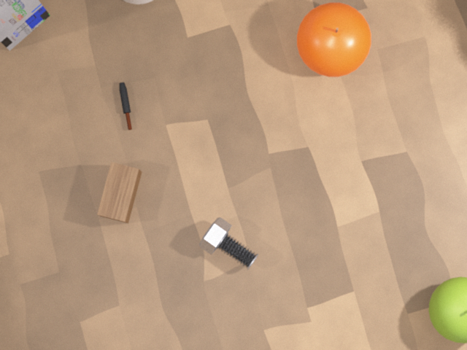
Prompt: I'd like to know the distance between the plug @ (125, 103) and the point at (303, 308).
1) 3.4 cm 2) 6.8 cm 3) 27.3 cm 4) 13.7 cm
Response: 3

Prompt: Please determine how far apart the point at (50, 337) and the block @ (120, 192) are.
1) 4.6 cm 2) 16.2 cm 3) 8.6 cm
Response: 2

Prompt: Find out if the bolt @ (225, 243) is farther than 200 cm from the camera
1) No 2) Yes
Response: 1

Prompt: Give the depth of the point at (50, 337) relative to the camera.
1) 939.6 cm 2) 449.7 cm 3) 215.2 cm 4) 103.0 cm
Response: 4

